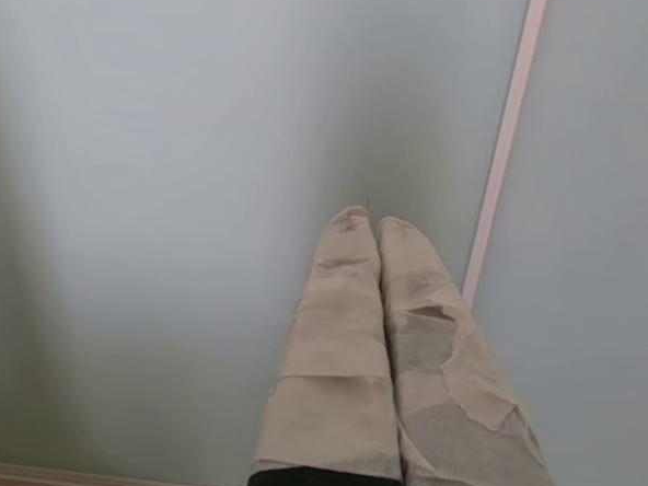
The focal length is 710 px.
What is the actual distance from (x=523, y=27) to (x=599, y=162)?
13.1cm

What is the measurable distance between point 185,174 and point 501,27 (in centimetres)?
27.7

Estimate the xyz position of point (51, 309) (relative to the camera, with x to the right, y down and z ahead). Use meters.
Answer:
(-0.273, 0.066, 0.683)

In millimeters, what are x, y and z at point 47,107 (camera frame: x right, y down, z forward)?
(-231, -111, 574)

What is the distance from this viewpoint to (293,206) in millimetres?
609

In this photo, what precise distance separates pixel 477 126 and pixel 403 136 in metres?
0.059

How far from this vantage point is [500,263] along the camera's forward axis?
2.069 feet

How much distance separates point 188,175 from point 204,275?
102 millimetres

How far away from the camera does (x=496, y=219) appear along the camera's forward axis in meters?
0.607

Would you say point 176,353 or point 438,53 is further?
point 176,353

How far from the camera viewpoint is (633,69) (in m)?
0.535

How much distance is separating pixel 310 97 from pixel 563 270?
0.897 feet

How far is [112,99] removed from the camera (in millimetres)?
566

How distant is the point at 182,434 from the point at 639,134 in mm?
542

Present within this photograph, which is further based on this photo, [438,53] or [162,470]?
[162,470]

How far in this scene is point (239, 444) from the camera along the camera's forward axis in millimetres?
768

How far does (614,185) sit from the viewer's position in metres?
0.586

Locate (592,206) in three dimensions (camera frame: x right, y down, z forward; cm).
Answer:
(22.1, -3.0, 59.6)

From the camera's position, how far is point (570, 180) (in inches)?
23.02

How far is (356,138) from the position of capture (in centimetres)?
57.3

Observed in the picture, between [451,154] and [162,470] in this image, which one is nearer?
[451,154]
